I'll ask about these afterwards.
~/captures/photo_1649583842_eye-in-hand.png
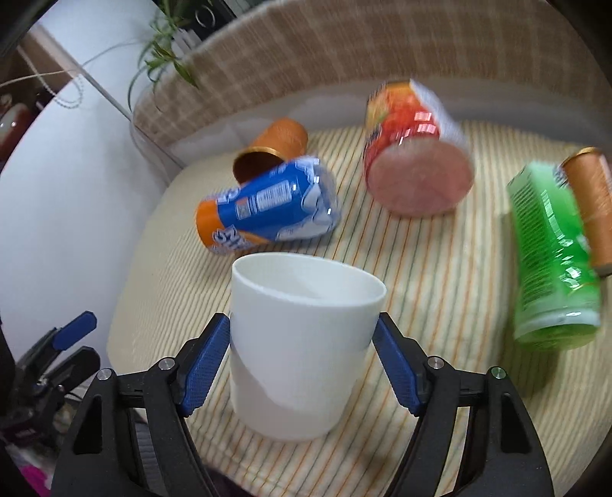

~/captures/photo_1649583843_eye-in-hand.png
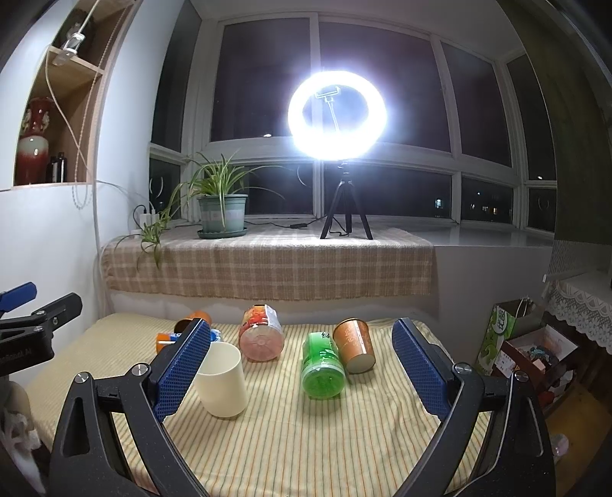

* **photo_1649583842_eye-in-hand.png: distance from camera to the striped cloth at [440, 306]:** 0.138 metres.
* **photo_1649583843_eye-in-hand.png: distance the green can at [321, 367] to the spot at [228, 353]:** 0.129 metres.
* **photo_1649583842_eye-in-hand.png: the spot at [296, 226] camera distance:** 0.177 metres.
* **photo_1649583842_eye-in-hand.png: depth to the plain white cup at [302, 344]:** 0.082 metres.
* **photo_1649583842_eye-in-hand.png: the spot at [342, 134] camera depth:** 0.266 metres.
